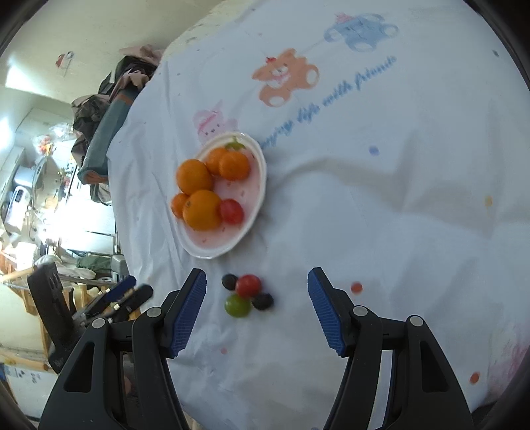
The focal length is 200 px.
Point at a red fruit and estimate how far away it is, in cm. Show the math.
Pixel: (249, 284)
Edge pixels: (248, 274), (248, 298)
Size in pixels = 298 - 274 = 24 px
Actual size ~ 2.9 cm
Distance = focal length * actual size / size in pixels = 200 * 2.9 / 24 = 24.2 cm
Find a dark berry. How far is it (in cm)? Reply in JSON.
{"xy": [264, 300], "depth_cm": 21.4}
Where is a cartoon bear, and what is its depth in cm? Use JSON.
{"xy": [286, 73], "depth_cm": 26.3}
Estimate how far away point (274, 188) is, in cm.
25.0
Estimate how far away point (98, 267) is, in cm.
174.8
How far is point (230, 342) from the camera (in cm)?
23.9
